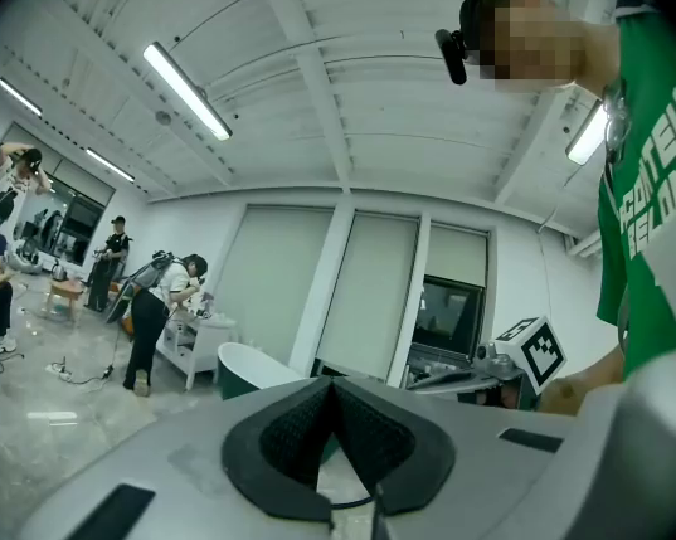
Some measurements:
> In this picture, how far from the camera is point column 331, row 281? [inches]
79.8in.
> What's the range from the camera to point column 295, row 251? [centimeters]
235.9cm.
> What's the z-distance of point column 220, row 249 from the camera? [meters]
2.479m.
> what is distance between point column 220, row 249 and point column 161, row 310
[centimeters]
143.3cm.
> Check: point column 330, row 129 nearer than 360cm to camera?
Yes.
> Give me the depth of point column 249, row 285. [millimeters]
2343mm.
